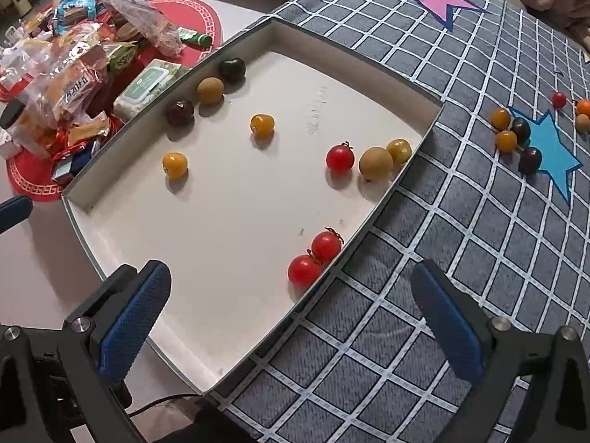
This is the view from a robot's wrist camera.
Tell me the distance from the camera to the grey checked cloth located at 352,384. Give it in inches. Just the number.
6.4
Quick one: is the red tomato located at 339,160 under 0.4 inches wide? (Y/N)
N.
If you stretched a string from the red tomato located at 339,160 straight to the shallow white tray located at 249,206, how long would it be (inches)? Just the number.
3.1
